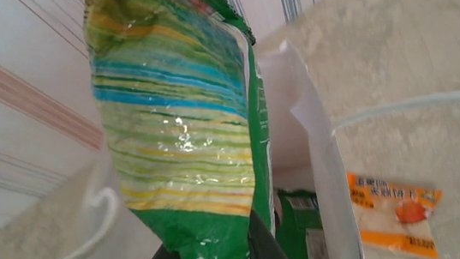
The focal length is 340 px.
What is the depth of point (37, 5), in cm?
31.5
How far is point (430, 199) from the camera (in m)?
0.348
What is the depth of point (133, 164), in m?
0.072
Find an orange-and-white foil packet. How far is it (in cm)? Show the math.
Position in the image: (392, 211)
Endpoints: (387, 246), (399, 184)
Apparent span = √((399 - 387)² + (246 - 184)²) = 63 px
Actual span ≈ 6.9 cm
Distance from the camera = focal length × actual span / apparent span = 340 × 6.9 / 63 = 37.2 cm
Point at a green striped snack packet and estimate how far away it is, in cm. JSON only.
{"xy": [179, 92], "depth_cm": 7.0}
